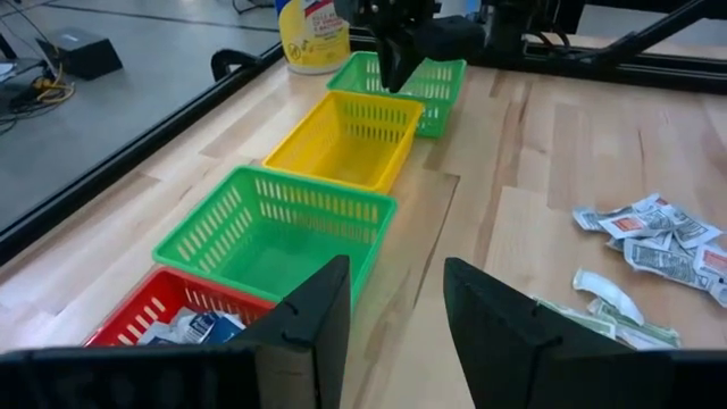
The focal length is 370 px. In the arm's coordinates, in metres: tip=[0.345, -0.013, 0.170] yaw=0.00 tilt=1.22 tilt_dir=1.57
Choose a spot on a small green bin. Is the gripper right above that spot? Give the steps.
Small green bin: at (276, 220)
Where the gripper would land: below the picture
Offset right in the picture ≈ -0.093 m
Offset up in the picture ≈ 0.186 m
Picture right, in the arm's axes = (cos(yaw), sin(yaw)) = (cos(0.00), sin(0.00)) = (1.000, 0.000)
Picture up, in the arm's axes = (-sin(yaw), cos(yaw)) = (0.000, 1.000)
Move = offset right * picture right + offset up * picture up = -0.093 * (1.000, 0.000) + 0.186 * (0.000, 1.000) = (-0.093, 0.186) m
New position = tip + move = (0.345, -0.013) + (-0.093, 0.186) = (0.252, 0.173) m
Distance to move = sqrt((-0.093)^2 + 0.186^2) = 0.208 m
Lined up (within 0.02 m)? 0.208 >= 0.02, so no
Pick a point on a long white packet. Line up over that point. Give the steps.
Long white packet: at (592, 283)
Where the gripper would land: below the picture
Offset right in the picture ≈ 0.168 m
Offset up in the picture ≈ 0.109 m
Picture right, in the arm's axes = (cos(yaw), sin(yaw)) = (cos(0.00), sin(0.00)) = (1.000, 0.000)
Picture up, in the arm's axes = (-sin(yaw), cos(yaw)) = (0.000, 1.000)
Move = offset right * picture right + offset up * picture up = 0.168 * (1.000, 0.000) + 0.109 * (0.000, 1.000) = (0.168, 0.109) m
New position = tip + move = (0.345, -0.013) + (0.168, 0.109) = (0.513, 0.096) m
Distance to move = sqrt(0.168^2 + 0.109^2) = 0.200 m
Lined up before moving (within 0.02 m)? 0.200 >= 0.02, so no
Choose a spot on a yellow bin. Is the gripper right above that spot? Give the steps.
Yellow bin: at (347, 147)
Where the gripper would land: below the picture
Offset right in the picture ≈ -0.033 m
Offset up in the picture ≈ 0.308 m
Picture right, in the arm's axes = (cos(yaw), sin(yaw)) = (cos(0.00), sin(0.00)) = (1.000, 0.000)
Picture up, in the arm's axes = (-sin(yaw), cos(yaw)) = (0.000, 1.000)
Move = offset right * picture right + offset up * picture up = -0.033 * (1.000, 0.000) + 0.308 * (0.000, 1.000) = (-0.033, 0.308) m
New position = tip + move = (0.345, -0.013) + (-0.033, 0.308) = (0.312, 0.295) m
Distance to move = sqrt((-0.033)^2 + 0.308^2) = 0.310 m
Lined up (within 0.02 m)? 0.310 >= 0.02, so no
